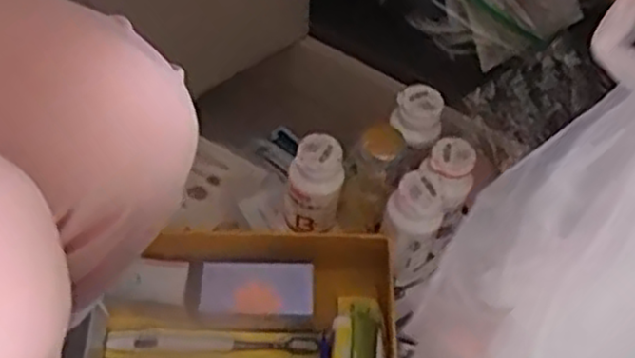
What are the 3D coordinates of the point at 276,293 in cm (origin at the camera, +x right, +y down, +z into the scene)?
(-3.7, 10.2, 66.6)

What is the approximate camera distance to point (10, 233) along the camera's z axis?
266 mm

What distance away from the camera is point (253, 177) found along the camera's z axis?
0.87 meters

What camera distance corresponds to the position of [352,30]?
94.8cm

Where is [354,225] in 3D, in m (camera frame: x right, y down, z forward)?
(0.036, 0.045, 0.737)

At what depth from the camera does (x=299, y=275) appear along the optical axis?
674mm

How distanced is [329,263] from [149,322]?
0.18 metres

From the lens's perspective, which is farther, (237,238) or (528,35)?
(528,35)

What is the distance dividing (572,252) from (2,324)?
0.18 m

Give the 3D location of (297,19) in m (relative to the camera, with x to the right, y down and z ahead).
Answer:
(-0.026, -0.199, 0.944)

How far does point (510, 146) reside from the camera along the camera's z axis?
2.608ft

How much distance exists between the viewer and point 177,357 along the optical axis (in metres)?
0.68

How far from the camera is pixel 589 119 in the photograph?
0.796ft

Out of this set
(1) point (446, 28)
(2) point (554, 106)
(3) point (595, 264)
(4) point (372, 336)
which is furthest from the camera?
(1) point (446, 28)

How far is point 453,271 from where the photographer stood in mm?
274

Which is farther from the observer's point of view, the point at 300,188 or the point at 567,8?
the point at 567,8

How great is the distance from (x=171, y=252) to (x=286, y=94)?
0.36 m

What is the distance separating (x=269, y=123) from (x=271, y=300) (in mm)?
373

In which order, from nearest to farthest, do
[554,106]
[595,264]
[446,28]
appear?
[595,264] < [554,106] < [446,28]

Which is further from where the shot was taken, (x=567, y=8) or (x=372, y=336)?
(x=567, y=8)

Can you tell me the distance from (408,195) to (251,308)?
172 mm

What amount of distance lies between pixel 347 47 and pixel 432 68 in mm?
114

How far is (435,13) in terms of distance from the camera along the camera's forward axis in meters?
0.89
